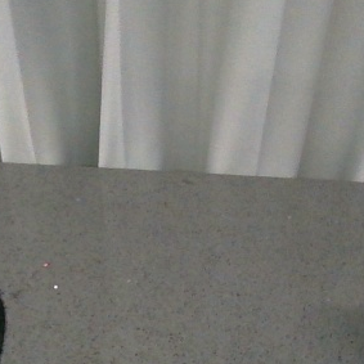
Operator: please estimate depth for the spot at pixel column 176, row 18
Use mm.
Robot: 598 mm
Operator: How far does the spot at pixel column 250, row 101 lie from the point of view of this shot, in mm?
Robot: 626 mm
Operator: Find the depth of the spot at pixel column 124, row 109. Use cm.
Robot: 62.9 cm
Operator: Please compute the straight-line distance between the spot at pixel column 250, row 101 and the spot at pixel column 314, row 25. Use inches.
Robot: 4.4 in
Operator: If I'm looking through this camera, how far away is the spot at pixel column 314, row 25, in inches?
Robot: 22.8 in
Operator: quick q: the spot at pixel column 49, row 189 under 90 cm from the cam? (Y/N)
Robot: Y
